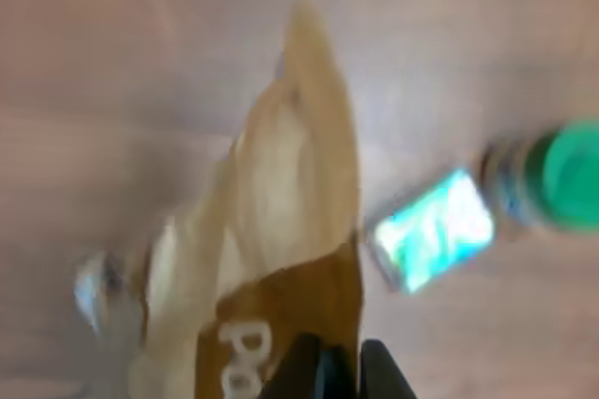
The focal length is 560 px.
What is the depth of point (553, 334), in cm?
40.0
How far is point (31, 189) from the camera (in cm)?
33.8
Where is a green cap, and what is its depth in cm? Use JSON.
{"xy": [584, 170], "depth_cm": 31.8}
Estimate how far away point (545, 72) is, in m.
0.41
